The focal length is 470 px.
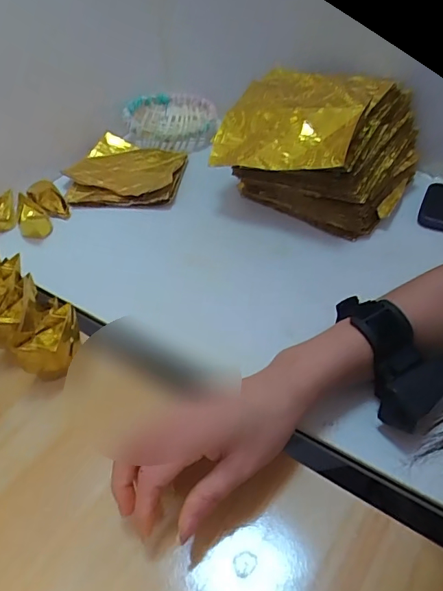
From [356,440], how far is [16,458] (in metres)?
0.257

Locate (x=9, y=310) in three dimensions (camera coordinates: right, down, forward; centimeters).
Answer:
(-18.6, 1.4, 41.5)

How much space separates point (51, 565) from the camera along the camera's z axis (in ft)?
1.011

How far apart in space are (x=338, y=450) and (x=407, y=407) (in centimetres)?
6.1

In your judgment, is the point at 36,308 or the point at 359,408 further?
the point at 36,308

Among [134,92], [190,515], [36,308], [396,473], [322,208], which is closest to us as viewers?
[190,515]

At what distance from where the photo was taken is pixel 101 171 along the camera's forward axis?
1.995 ft

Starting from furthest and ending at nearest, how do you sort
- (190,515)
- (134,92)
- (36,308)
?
(134,92)
(36,308)
(190,515)

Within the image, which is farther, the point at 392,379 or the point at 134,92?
the point at 134,92

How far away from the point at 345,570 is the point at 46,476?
0.217 metres

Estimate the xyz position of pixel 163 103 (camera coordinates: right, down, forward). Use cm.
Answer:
(-8.5, -28.1, 69.2)

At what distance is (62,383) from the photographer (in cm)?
40.2

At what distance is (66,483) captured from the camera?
13.55 inches

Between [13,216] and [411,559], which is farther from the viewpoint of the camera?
[13,216]

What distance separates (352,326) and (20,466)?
0.269 metres

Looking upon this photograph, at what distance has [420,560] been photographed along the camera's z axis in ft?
0.961

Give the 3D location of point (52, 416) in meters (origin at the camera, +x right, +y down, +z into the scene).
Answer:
(-0.137, 0.098, 0.383)

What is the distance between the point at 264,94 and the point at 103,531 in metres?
0.455

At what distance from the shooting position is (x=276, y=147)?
1.536 feet

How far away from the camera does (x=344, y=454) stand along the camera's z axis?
34.1cm

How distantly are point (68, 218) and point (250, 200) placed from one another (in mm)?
216

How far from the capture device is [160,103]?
69.1 centimetres

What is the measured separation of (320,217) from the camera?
51.5 cm
